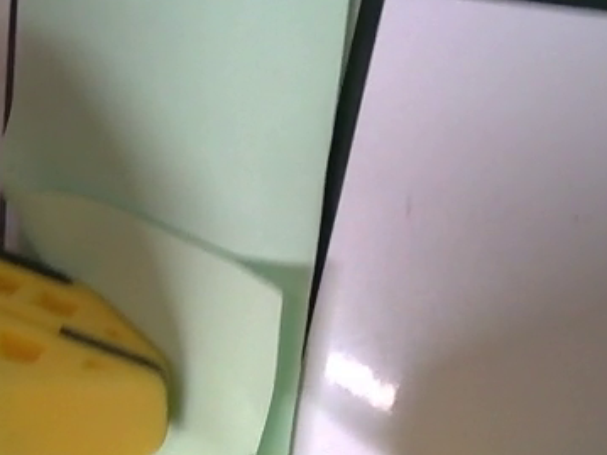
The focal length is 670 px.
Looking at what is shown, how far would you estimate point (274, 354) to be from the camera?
11.5cm

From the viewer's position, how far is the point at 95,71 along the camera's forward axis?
0.453 feet

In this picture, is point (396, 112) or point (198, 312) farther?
point (198, 312)

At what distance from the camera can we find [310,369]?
0.111 meters

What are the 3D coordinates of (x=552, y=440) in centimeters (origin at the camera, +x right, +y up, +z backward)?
(3.2, -2.7, -8.8)

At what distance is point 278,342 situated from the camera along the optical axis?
0.114 meters

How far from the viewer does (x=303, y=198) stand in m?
0.108

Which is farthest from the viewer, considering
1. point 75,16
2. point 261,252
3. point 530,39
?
point 75,16

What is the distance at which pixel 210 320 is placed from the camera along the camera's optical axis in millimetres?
124

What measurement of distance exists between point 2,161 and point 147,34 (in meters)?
0.065

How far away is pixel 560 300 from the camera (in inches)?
3.36

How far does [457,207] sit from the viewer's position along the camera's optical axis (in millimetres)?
92

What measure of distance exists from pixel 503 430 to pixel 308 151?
1.94 inches

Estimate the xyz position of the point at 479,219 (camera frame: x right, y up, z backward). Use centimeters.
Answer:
(2.3, 0.1, -9.1)

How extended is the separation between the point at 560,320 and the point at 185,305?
0.069 meters

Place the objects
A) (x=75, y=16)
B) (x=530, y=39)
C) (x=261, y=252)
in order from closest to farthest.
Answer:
(x=530, y=39) < (x=261, y=252) < (x=75, y=16)

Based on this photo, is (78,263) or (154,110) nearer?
(154,110)

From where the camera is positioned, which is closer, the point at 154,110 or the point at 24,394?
the point at 24,394

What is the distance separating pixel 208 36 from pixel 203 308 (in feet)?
0.161

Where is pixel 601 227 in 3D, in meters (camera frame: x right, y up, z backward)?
(0.034, 0.000, -0.082)

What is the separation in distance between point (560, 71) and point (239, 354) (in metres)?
0.070

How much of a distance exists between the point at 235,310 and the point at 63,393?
1.30 inches

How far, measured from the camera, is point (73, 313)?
0.432ft
